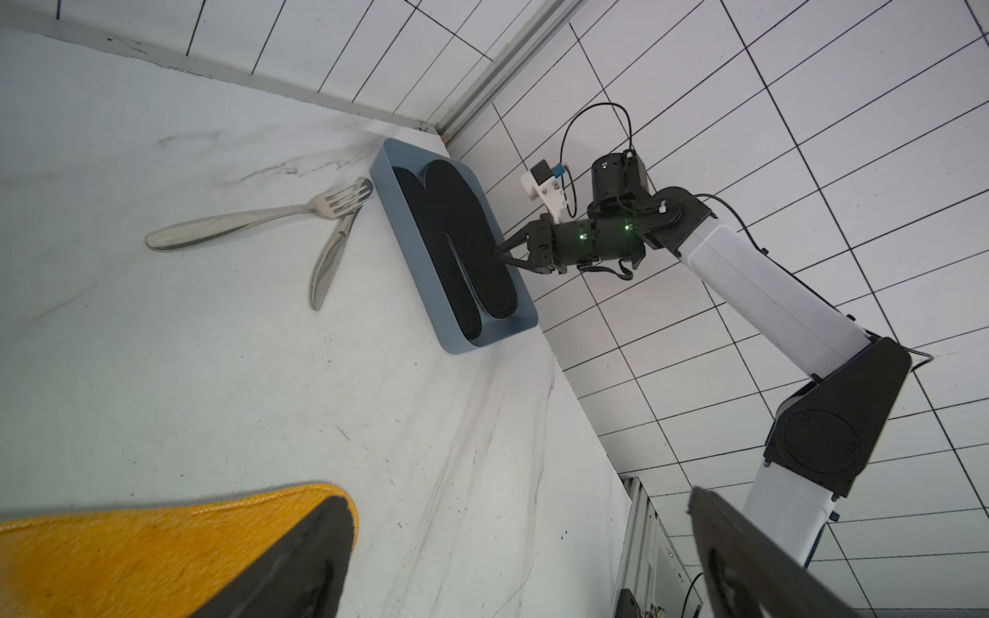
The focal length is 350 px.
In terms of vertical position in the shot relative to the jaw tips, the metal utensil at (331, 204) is further up.
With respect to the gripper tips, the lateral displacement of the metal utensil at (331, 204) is 19 cm left.
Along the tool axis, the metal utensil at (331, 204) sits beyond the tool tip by 31 cm.
